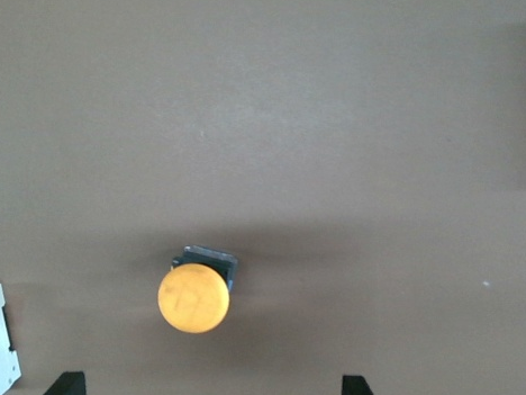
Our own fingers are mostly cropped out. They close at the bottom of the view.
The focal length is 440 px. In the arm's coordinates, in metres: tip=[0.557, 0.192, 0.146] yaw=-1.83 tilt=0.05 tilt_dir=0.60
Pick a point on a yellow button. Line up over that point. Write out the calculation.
Yellow button: at (192, 290)
Where the gripper would land: (237, 292)
Gap right in the picture: about -0.021 m
Gap up in the picture: about 0.019 m
Picture right, in the arm's axes = (cos(yaw), sin(yaw)) = (cos(-1.83), sin(-1.83)) = (-0.256, -0.967)
Picture up, in the arm's axes = (-sin(yaw), cos(yaw)) = (0.967, -0.256)
Move = gap right * picture right + gap up * picture up = -0.021 * (-0.256, -0.967) + 0.019 * (0.967, -0.256) = (0.024, 0.015) m
Target = tip + move = (0.557, 0.192) + (0.024, 0.015) = (0.581, 0.207) m
Length of the move = sqrt(0.024^2 + 0.015^2) = 0.028 m
Lined up before moving (within 0.02 m)? 0.028 >= 0.02, so no
